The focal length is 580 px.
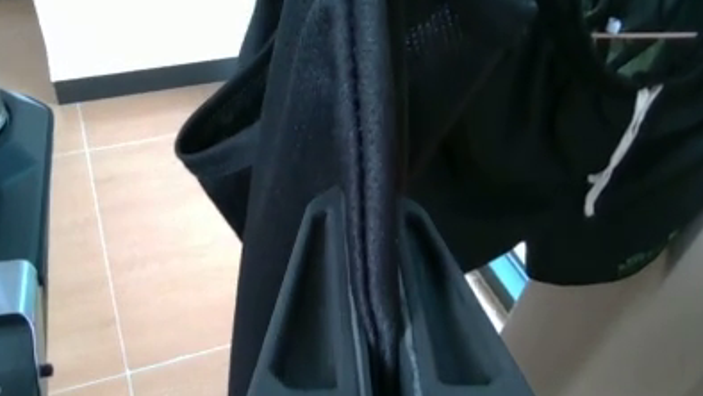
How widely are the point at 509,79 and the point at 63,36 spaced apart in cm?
167.0

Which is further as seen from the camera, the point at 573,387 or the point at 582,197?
the point at 573,387

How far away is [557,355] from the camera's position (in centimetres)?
111.1

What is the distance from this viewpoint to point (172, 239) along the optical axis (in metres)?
1.548

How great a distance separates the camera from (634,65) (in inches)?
25.03

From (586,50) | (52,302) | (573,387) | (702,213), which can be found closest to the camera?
(586,50)

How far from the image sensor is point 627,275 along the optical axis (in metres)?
0.830

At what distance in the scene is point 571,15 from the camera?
562 millimetres

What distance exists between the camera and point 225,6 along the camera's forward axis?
198.1 cm

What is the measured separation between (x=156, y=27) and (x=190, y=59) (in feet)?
0.540

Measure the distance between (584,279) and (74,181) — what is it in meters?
1.429

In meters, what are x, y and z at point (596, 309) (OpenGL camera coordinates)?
(0.423, -0.193, -0.997)

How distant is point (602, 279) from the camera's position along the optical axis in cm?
82.8

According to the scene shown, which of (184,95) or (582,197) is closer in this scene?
(582,197)

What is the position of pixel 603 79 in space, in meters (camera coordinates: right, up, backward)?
(0.257, 0.120, -0.604)

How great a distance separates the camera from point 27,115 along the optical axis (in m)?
0.524

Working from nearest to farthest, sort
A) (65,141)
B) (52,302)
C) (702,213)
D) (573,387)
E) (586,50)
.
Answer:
(586,50) → (702,213) → (573,387) → (52,302) → (65,141)

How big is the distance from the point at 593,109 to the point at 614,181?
0.111m

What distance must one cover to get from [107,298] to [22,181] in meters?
1.011

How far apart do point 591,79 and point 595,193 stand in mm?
152

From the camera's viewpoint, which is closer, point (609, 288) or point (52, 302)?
point (609, 288)

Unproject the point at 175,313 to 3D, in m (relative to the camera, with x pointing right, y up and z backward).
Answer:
(-0.433, -0.285, -1.387)

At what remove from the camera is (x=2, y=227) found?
436 mm
